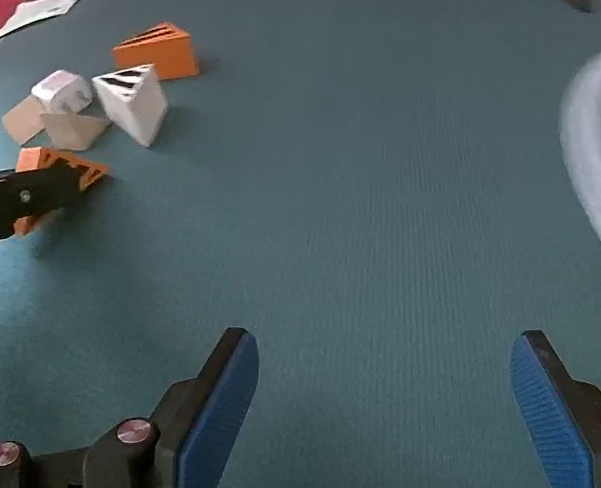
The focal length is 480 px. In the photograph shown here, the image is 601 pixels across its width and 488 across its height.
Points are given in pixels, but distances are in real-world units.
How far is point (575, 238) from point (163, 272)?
15.7cm

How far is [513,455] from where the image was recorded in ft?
0.374

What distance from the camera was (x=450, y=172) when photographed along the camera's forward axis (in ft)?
0.622

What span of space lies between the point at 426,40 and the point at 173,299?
0.216m

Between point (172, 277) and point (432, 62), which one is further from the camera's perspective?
point (432, 62)

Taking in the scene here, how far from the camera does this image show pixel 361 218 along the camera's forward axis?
0.597 feet

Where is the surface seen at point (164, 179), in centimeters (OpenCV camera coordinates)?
(-6.6, -3.0, 22.2)

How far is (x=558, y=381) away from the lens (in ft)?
0.272

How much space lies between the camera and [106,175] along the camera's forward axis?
0.777 ft

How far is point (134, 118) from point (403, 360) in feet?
0.606

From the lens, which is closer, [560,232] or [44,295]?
[560,232]

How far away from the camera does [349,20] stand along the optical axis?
309 mm

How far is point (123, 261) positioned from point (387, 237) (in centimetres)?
10.9

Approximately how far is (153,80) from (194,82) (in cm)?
4.0

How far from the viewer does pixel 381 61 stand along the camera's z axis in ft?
0.857

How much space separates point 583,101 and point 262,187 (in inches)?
5.40

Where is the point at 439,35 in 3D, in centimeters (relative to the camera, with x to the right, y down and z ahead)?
(8.5, -13.3, 27.4)

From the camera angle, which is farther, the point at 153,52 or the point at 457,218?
the point at 153,52

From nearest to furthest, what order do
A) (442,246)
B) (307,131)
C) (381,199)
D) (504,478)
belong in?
(504,478)
(442,246)
(381,199)
(307,131)

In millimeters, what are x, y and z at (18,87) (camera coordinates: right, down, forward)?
(-263, -134, 365)

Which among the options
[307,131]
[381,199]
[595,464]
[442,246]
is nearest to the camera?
[595,464]

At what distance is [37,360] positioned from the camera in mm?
167

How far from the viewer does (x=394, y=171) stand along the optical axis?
196 millimetres
